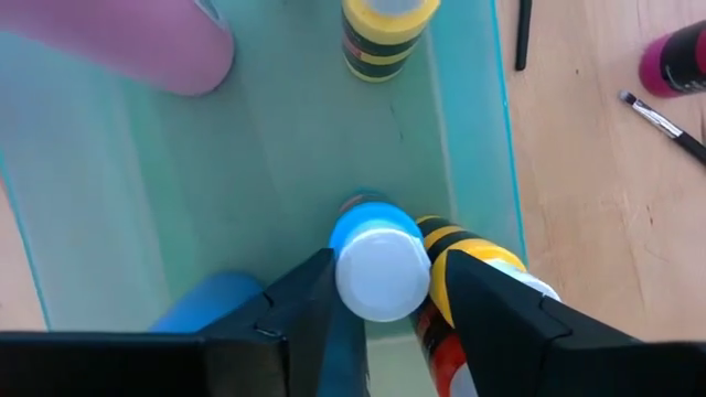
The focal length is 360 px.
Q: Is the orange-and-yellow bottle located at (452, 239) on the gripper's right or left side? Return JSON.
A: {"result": "right"}
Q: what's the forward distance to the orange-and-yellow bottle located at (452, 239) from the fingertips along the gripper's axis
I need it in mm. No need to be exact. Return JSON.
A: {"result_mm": 27}
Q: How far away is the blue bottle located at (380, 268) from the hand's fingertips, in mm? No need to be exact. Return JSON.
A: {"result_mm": 13}
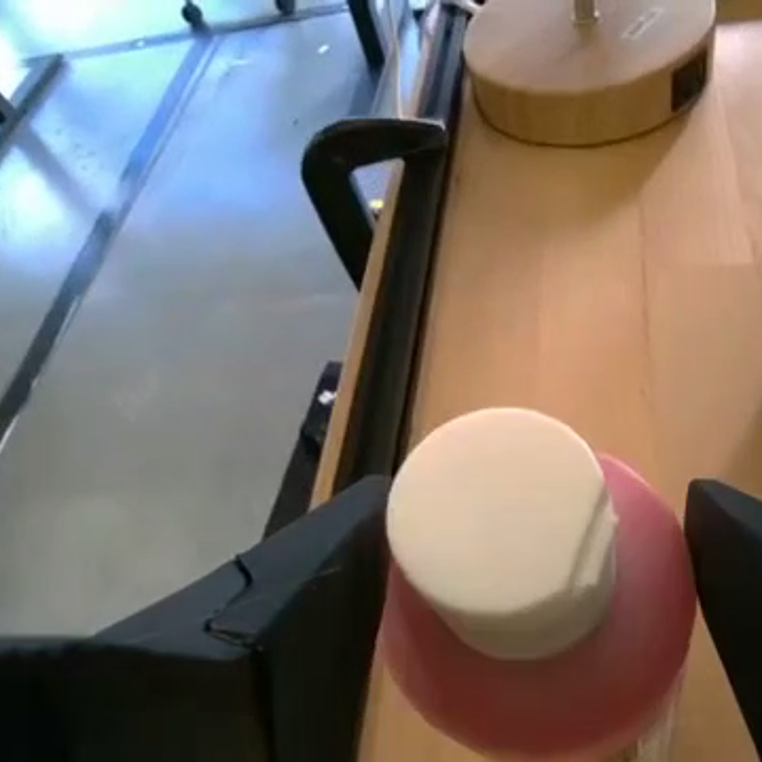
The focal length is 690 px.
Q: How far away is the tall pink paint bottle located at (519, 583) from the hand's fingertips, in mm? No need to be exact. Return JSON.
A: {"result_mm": 32}
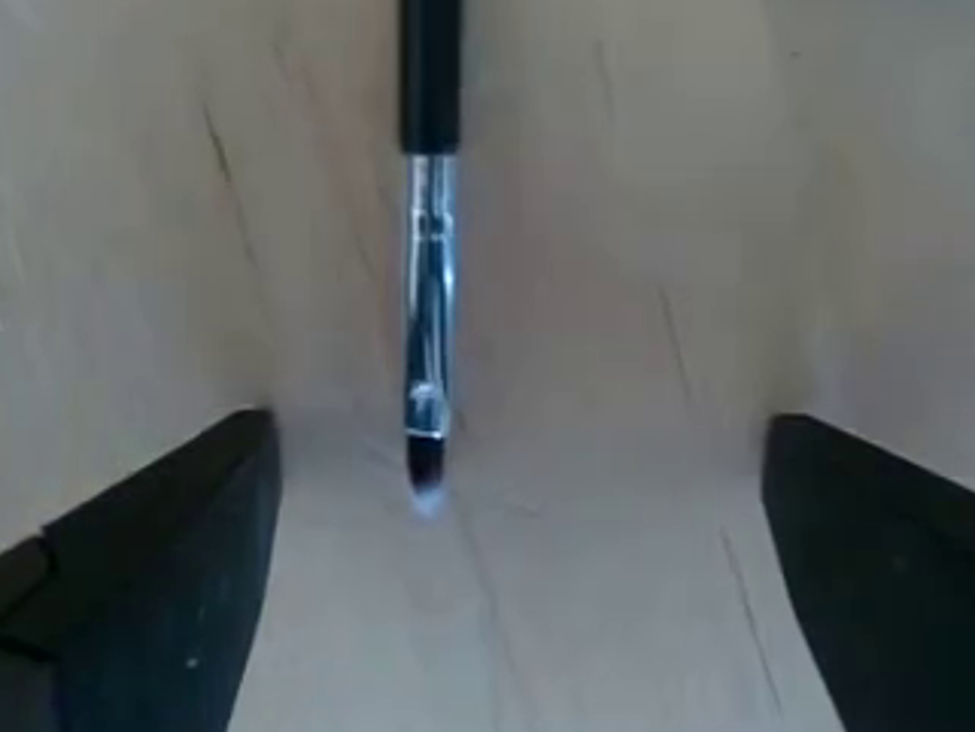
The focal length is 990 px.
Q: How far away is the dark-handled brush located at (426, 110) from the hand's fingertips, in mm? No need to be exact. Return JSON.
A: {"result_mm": 39}
